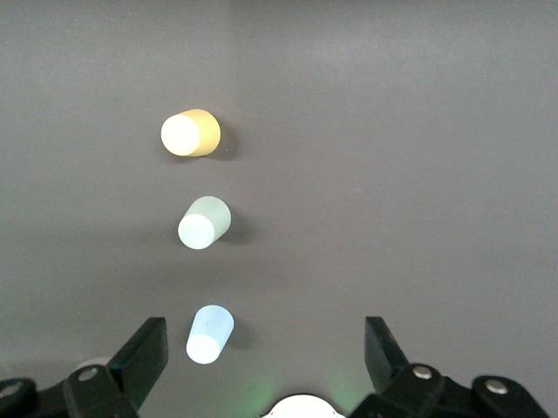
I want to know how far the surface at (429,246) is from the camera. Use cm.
Approximately 59.4 centimetres.

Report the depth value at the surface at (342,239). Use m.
Close to 0.596 metres.

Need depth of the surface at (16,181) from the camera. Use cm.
58.6 centimetres, roughly.

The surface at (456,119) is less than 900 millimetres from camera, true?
Yep

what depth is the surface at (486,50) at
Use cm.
The camera is 50.7 centimetres from the surface at (486,50).

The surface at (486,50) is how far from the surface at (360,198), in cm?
Approximately 29.3 centimetres.

